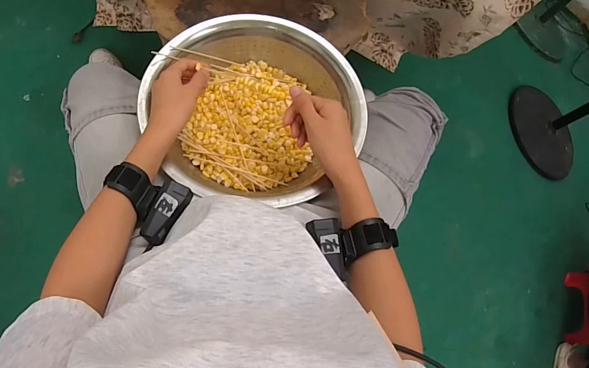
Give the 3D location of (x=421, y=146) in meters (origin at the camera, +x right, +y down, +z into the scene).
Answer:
(0.199, -0.065, 0.570)

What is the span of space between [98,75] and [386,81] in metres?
0.952

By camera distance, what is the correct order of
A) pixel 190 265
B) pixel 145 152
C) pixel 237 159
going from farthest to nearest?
1. pixel 237 159
2. pixel 145 152
3. pixel 190 265

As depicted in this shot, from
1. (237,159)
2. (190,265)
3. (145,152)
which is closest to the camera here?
(190,265)

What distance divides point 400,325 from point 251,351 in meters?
0.196

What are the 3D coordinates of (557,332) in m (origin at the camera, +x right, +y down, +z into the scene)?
(1.108, 0.518, 1.193)

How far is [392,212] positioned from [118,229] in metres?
0.349

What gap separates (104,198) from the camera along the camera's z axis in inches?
13.89

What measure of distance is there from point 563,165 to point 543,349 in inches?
29.91

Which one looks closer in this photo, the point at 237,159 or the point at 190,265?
the point at 190,265

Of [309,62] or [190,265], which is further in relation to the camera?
[309,62]

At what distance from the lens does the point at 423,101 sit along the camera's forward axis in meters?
0.616

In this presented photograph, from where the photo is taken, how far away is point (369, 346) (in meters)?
0.243

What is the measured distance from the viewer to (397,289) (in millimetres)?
377

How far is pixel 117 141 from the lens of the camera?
46.7cm

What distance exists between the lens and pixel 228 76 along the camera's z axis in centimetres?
58.0

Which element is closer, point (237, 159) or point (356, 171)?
point (356, 171)

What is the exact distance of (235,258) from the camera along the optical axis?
343mm

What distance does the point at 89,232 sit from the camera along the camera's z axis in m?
0.326

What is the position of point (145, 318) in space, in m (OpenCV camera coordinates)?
(-0.111, 0.099, 0.254)

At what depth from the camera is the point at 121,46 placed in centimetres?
106.0

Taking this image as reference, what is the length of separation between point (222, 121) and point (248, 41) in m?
0.140

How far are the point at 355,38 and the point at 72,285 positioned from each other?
731 millimetres
